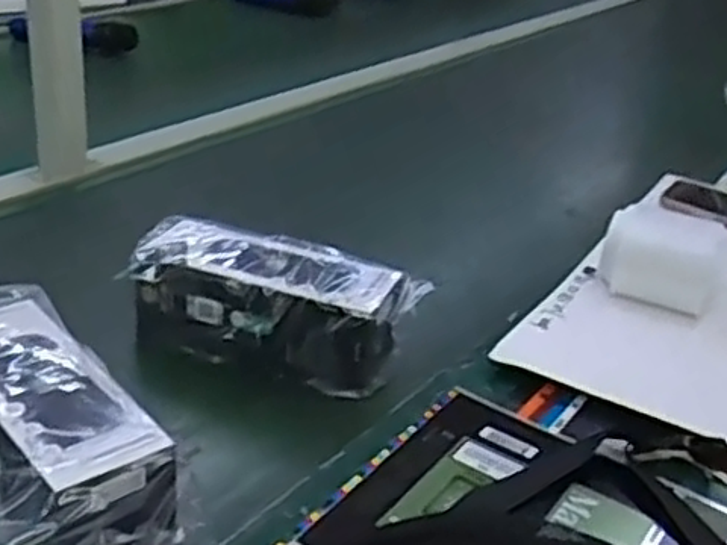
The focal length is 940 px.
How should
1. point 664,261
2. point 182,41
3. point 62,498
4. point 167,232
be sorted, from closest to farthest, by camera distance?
point 62,498, point 167,232, point 664,261, point 182,41

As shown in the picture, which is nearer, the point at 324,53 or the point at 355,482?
the point at 355,482

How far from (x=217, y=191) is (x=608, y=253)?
0.513m

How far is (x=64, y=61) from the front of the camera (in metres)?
1.007

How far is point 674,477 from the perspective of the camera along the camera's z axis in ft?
2.138

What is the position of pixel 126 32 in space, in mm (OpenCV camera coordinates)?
(-381, -387, 1530)

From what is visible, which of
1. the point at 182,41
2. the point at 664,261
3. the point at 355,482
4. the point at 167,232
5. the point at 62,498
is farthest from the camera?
the point at 182,41

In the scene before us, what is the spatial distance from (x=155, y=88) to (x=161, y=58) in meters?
0.068

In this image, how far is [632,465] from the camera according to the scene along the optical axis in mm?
654

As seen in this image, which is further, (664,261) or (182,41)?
(182,41)

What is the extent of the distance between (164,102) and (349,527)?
62.45 inches

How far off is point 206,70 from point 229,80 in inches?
2.12

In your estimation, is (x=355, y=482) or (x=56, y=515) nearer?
(x=56, y=515)

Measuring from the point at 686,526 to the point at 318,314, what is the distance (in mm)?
299

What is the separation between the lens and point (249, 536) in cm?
57.5

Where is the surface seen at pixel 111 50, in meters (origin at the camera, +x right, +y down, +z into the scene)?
(-0.406, -0.357, 1.531)

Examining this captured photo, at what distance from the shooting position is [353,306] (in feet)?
2.310

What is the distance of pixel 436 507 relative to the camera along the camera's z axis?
0.608m

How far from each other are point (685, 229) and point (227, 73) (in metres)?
1.301

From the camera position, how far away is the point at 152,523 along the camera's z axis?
533mm

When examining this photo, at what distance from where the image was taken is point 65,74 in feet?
3.316

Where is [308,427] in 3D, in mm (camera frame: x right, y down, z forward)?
(-46, 130, 790)

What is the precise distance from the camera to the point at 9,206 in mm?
1022
